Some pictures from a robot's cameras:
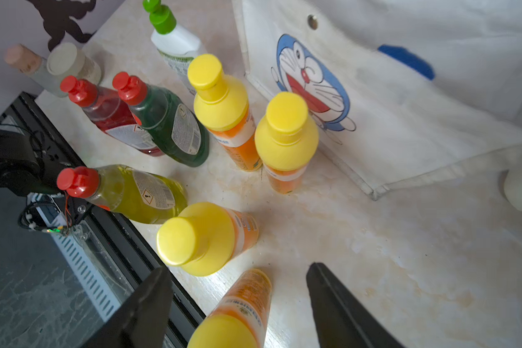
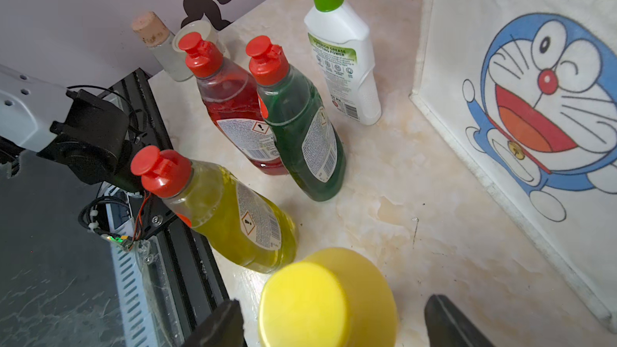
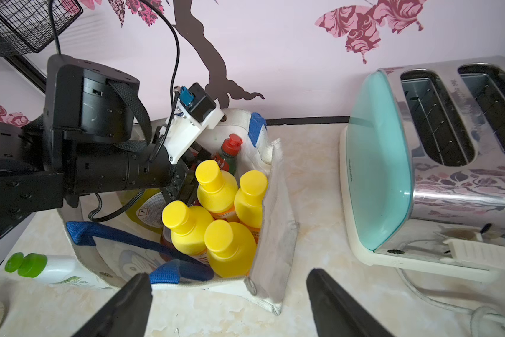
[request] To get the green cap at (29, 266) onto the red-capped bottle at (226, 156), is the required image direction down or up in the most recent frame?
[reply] up
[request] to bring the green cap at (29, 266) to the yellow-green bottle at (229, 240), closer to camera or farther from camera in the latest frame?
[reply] closer
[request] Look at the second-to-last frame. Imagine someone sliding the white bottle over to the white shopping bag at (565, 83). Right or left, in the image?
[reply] right
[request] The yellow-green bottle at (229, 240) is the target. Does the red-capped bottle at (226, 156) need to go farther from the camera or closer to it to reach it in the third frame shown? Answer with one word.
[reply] closer
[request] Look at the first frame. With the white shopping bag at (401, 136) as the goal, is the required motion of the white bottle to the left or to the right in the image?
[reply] right
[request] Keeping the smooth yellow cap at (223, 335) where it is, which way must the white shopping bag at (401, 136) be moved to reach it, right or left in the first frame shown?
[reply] left
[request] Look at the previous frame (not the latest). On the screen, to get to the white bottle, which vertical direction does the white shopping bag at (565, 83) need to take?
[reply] up
